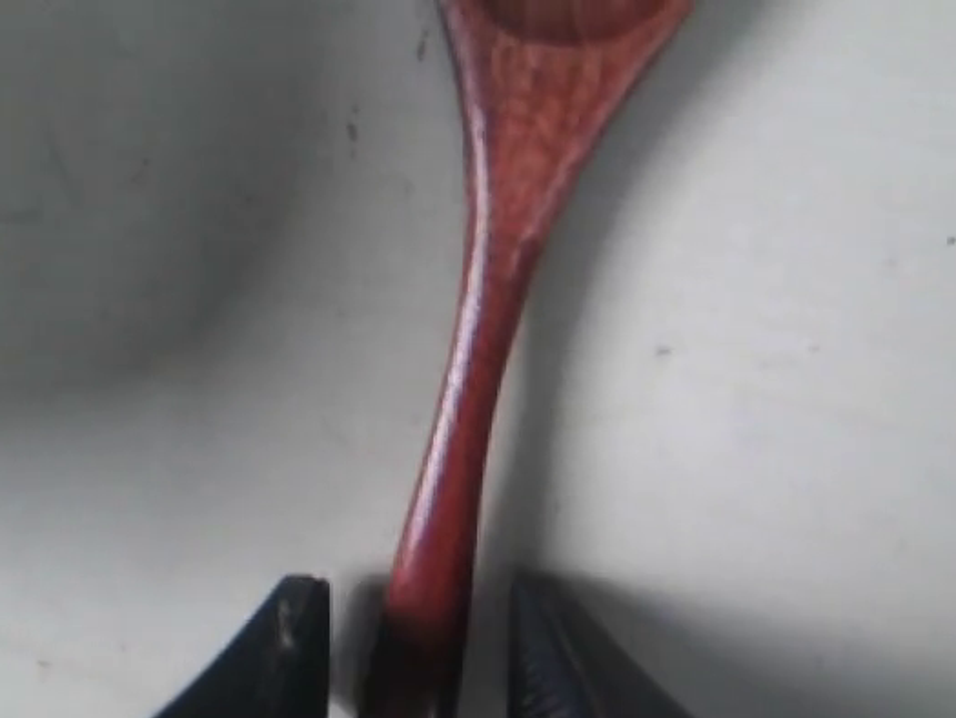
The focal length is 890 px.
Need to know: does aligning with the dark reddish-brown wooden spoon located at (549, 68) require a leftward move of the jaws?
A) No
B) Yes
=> A
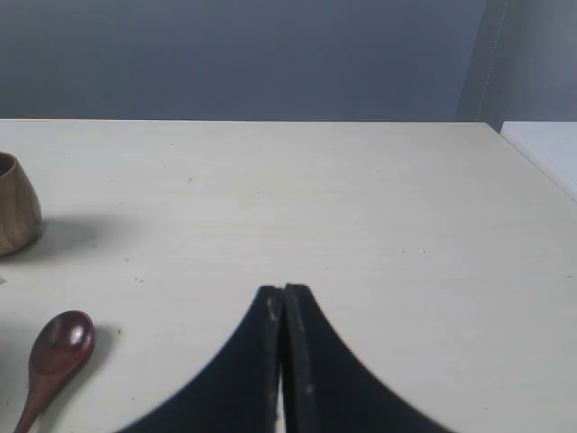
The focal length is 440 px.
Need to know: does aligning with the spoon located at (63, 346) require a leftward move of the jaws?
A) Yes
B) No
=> A
